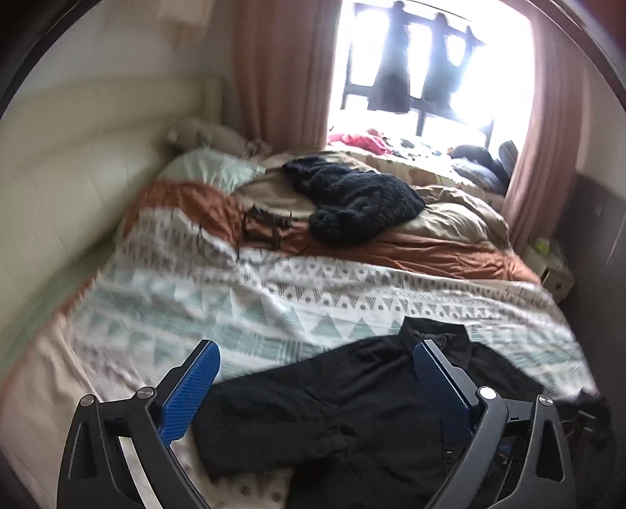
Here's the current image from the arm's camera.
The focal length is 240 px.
<question>How far is pixel x=244, y=139 from where the picture was taken? I need it in m. Number only.</question>
<answer>1.185</answer>
<question>How far is pixel x=509, y=360 from where the picture was taken? I need it in m. Number only.</question>
<answer>0.415</answer>
<question>How far is pixel x=278, y=77 from where the picture was taken? I need it in m. Number only.</question>
<answer>1.009</answer>
<question>How far is pixel x=387, y=91 from where the picture was taken? I need it in m. Number only.</question>
<answer>1.258</answer>
<question>How far is pixel x=180, y=373 from where the picture was taken? I need it in m. Number only.</question>
<answer>0.079</answer>
<question>How far is pixel x=353, y=265 from where the picture was taken? I need it in m. Number only.</question>
<answer>0.656</answer>
